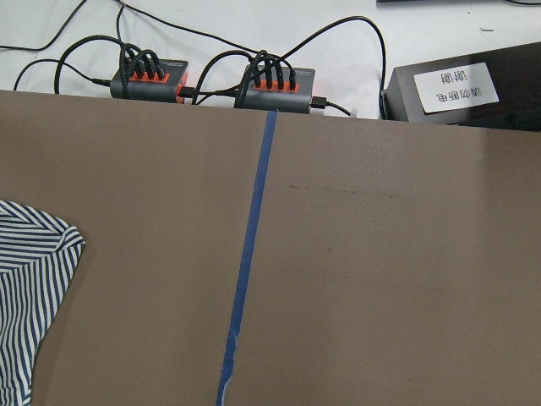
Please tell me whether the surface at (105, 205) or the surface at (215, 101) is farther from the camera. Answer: the surface at (215, 101)
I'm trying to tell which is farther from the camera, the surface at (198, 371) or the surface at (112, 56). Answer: the surface at (112, 56)
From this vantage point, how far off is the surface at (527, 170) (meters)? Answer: 0.365 metres
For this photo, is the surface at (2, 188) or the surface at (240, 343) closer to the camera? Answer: the surface at (240, 343)
